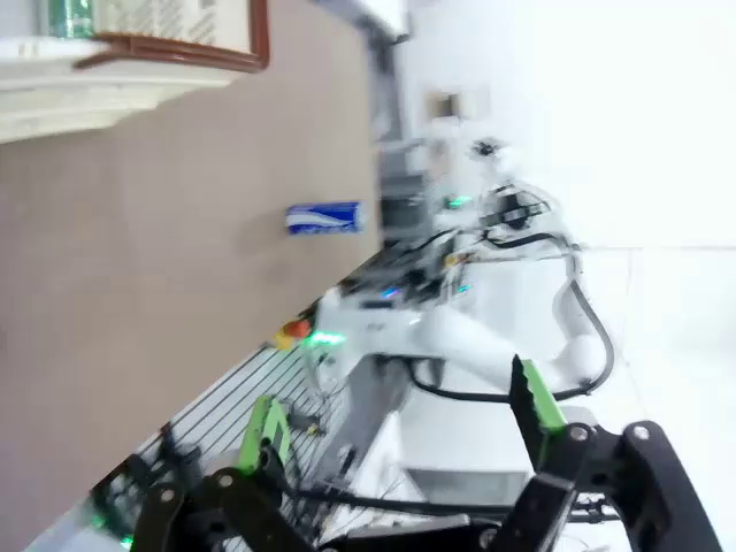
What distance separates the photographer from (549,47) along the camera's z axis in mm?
3258

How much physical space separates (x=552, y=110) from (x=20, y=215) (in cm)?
416.7

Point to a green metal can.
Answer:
(67,15)

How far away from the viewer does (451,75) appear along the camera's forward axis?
3.794 metres

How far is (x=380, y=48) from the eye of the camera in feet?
12.001

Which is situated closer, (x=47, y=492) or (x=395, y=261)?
(x=47, y=492)

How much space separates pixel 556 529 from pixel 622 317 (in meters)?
4.753

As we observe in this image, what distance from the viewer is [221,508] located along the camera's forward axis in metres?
0.083

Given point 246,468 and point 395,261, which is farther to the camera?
point 395,261

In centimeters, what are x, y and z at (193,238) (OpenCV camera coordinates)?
(-21.6, -5.4, 48.3)

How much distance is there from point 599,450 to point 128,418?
1.441 feet

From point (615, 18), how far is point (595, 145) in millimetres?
1307

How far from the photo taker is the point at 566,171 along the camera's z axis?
3.679 metres

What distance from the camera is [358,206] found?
2.179 feet

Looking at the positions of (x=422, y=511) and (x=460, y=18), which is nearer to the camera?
(x=422, y=511)

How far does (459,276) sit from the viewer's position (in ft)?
10.420

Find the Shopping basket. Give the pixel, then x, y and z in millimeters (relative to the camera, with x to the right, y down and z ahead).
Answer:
(173, 53), at (-109, -128, 191)

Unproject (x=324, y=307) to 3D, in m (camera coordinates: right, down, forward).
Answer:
(-0.111, 0.065, 1.066)

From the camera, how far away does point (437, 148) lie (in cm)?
256.2
